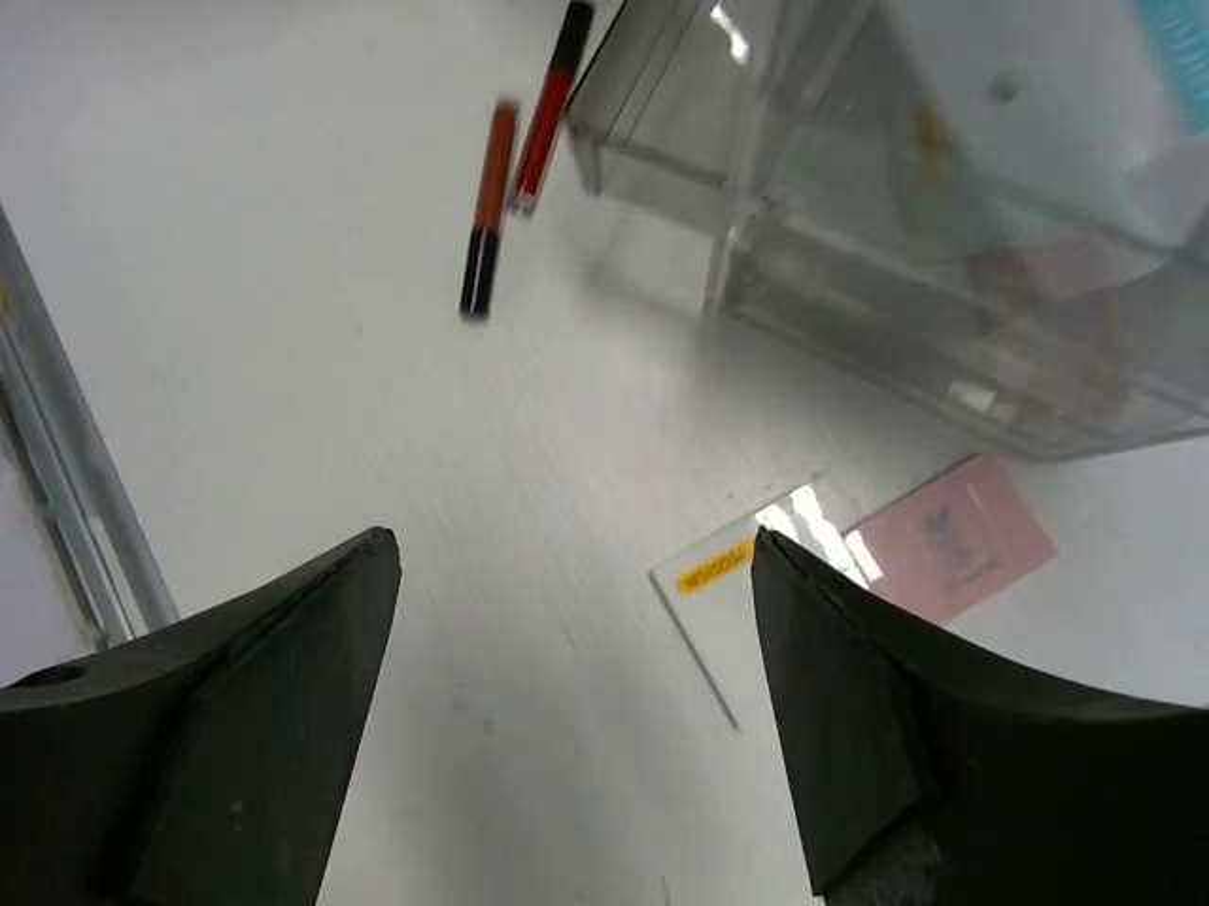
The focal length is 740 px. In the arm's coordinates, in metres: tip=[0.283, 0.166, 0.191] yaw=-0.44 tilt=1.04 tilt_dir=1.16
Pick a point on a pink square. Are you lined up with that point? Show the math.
Pink square: at (958, 538)
Going straight down, the gripper lands at: (614, 562)
Error right in the image ≈ 0.146 m
Error up in the image ≈ 0.009 m
Image right, in the arm's axes = (cos(yaw), sin(yaw)) = (cos(-0.44), sin(-0.44)) = (0.905, -0.426)
Image up, in the arm's axes = (-sin(yaw), cos(yaw)) = (0.426, 0.905)
Move = error right × image right + error up × image up = 0.146 × (0.905, -0.426) + 0.009 × (0.426, 0.905) = (0.136, -0.054) m
New position = tip + move = (0.283, 0.166) + (0.136, -0.054) = (0.419, 0.112) m
Distance to move = √(0.136² + (-0.054)²) = 0.146 m
Lined up (within 0.02 m)? 0.146 ≥ 0.02, so no
